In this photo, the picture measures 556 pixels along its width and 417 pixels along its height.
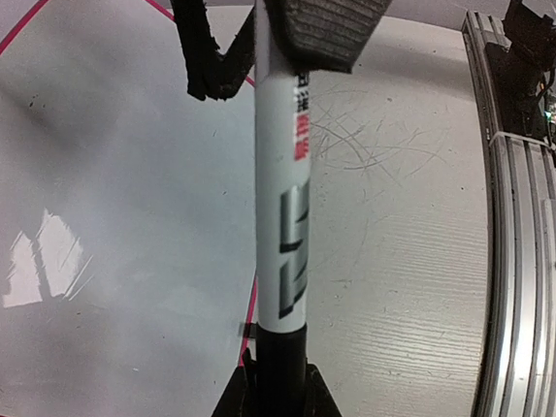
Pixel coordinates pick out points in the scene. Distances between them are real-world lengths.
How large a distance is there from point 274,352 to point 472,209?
34.7cm

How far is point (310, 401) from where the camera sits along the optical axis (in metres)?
0.069

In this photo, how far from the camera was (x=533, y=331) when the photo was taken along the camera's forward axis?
0.252 meters

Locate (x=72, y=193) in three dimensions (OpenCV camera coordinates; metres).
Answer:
(-0.133, -0.010, 0.185)

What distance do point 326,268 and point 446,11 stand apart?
51.5 cm

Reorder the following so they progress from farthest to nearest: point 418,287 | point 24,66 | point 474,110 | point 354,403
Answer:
point 474,110
point 418,287
point 354,403
point 24,66

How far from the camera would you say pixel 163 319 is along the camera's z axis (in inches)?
8.70

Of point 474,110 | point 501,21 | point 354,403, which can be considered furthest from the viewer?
point 501,21

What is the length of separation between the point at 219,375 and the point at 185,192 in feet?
0.503

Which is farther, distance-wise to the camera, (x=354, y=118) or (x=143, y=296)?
(x=354, y=118)

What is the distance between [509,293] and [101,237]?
0.369m

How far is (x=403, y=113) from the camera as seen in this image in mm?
397

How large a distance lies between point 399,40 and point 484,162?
0.252m

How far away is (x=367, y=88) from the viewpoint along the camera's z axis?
422 millimetres

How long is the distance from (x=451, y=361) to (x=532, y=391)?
0.329 ft

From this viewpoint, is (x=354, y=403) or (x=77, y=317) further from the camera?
(x=354, y=403)

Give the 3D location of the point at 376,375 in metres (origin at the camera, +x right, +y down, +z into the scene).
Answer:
(0.090, 0.154, 0.270)

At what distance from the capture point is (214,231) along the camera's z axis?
271 mm

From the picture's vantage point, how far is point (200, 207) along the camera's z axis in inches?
10.39

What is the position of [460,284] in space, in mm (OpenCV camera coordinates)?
(186, 78, 296)

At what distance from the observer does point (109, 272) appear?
197 mm

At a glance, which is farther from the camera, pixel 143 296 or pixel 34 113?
pixel 143 296

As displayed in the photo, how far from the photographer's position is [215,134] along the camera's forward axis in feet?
0.942
